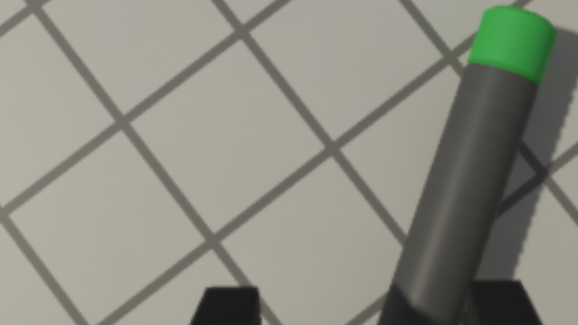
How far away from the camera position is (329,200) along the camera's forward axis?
147 millimetres

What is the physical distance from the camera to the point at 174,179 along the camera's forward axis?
0.492 ft

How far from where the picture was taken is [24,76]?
154 millimetres

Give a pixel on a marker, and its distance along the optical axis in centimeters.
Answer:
[434, 275], 13.0 centimeters

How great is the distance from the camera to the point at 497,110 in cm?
13.1

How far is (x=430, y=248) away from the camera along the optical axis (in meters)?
0.13

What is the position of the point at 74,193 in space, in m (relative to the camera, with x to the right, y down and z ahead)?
(-0.040, 0.006, 0.152)

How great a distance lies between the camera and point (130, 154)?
151 millimetres

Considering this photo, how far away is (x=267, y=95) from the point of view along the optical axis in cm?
14.9

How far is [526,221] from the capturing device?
0.469 feet
